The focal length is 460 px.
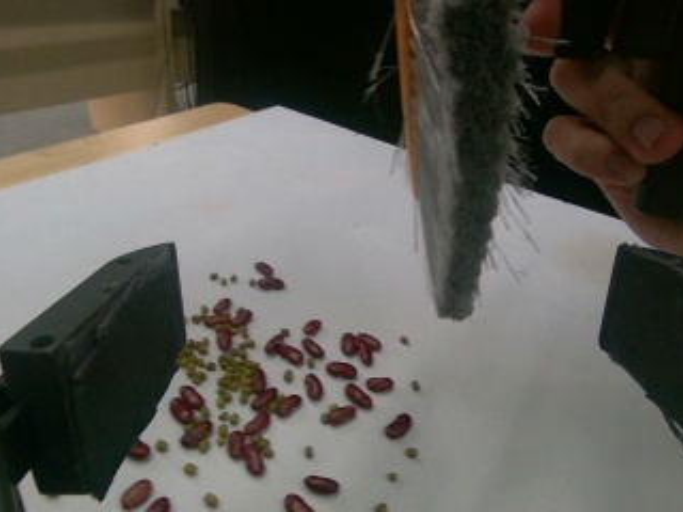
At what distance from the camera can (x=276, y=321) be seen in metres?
0.28

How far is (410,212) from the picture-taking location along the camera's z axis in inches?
16.36

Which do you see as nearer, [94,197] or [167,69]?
[94,197]

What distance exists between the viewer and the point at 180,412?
215 mm

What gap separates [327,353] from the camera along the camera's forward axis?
0.26 meters

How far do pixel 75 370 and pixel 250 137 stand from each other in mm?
481

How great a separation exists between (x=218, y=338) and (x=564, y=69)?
0.21m

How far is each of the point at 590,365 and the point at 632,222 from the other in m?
0.12

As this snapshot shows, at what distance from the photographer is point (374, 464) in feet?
0.69

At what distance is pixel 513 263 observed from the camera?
0.36 metres

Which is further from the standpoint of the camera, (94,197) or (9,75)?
(9,75)

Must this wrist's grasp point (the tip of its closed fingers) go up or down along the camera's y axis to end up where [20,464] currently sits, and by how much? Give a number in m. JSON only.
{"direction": "down", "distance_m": 0.021}

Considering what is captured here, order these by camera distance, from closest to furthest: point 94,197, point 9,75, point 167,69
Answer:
point 94,197 < point 9,75 < point 167,69

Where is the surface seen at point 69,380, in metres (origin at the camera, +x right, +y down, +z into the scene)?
(-0.036, 0.016, 0.060)

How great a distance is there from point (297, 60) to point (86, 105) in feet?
2.69

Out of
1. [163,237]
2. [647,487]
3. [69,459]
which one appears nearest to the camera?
[69,459]

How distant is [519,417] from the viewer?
240 millimetres

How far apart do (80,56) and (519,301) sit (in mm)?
1524

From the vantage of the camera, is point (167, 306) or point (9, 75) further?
point (9, 75)

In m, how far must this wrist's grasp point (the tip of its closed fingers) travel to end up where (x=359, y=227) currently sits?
0.27

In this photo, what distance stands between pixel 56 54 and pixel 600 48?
1559 millimetres

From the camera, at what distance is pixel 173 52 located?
5.211ft

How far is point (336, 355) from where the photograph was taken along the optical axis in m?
0.26

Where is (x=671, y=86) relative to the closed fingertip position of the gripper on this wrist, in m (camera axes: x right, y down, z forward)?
(0.100, -0.063, 0.041)

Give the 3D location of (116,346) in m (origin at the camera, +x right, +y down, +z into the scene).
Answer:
(-0.034, 0.014, 0.070)

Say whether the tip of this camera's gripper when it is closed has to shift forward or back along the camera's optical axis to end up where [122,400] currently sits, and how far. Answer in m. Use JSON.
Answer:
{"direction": "back", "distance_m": 0.040}

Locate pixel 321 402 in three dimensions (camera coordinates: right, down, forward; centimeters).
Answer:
(-1.0, 7.4, 23.4)
